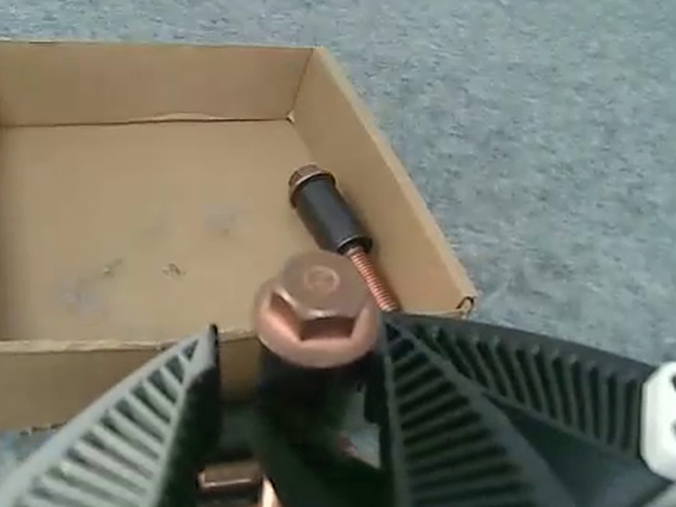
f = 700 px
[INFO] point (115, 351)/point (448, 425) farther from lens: point (115, 351)
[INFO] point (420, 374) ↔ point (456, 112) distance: 31 centimeters
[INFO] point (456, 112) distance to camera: 40 centimeters
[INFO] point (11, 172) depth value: 29 centimeters
